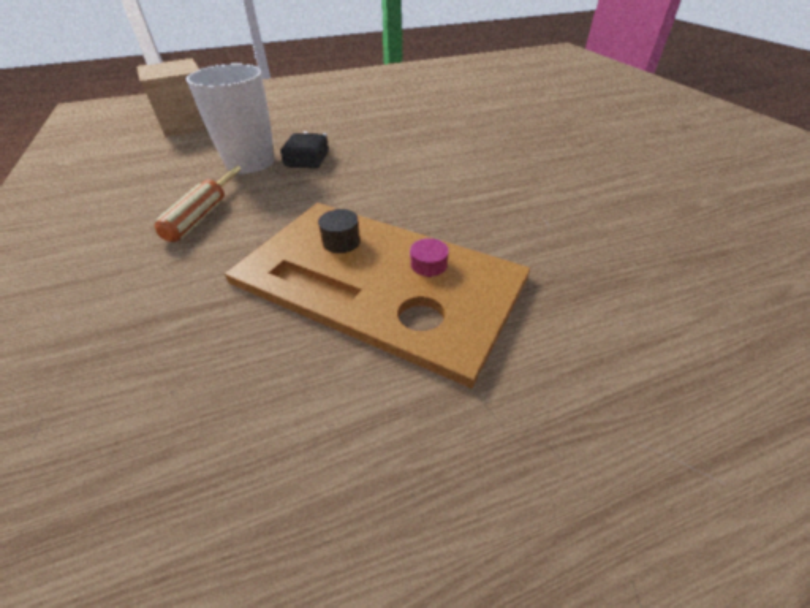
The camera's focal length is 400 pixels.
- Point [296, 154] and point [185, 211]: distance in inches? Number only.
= 5
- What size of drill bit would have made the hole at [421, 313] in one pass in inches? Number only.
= 1
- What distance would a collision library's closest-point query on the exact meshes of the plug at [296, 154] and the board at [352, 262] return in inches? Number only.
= 3
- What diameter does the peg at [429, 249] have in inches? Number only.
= 1
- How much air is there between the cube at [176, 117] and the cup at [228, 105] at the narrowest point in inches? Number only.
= 3
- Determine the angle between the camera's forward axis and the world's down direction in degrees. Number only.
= 45
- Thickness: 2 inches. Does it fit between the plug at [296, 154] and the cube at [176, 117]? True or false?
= True.
